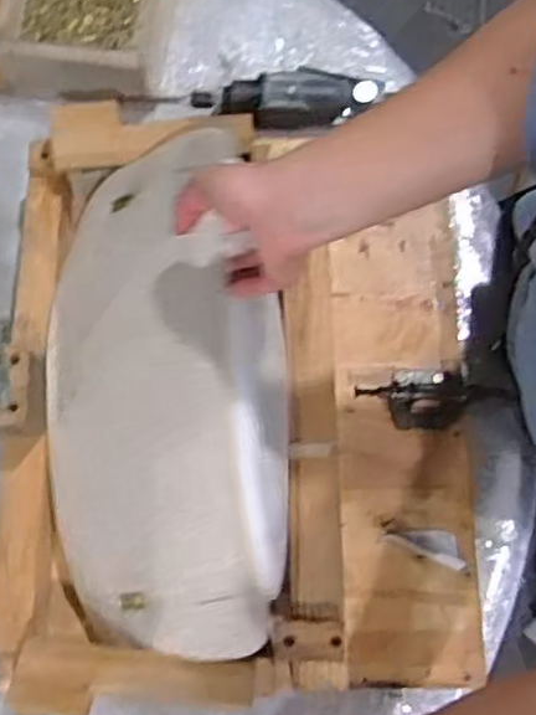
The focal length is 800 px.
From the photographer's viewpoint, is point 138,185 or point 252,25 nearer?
point 138,185

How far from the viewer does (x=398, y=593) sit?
0.714 meters

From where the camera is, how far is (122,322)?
669 mm

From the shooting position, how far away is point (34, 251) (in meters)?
0.765

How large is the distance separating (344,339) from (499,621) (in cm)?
30.0

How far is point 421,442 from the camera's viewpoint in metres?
0.755

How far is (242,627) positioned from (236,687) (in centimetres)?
7.1

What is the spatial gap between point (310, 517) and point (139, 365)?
0.665 ft

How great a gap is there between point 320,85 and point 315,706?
618 mm

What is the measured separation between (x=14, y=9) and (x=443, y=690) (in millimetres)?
790

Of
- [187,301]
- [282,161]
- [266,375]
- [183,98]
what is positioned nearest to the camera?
[282,161]

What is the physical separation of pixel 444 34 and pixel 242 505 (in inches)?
60.80

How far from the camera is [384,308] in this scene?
78.9cm

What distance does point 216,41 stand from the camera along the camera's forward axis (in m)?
0.899

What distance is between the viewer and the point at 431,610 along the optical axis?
0.710 m

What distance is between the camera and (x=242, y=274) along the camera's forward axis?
2.148 ft

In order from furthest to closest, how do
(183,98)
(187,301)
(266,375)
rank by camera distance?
1. (183,98)
2. (266,375)
3. (187,301)

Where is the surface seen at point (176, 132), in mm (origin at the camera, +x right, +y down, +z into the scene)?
(-86, -213, 760)

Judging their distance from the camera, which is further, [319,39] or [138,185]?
[319,39]

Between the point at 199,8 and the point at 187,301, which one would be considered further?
the point at 199,8

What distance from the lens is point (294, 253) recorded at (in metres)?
0.527

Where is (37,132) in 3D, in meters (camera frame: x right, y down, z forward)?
(-0.254, -0.248, 0.884)

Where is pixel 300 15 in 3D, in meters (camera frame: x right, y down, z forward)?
(0.037, -0.385, 0.908)
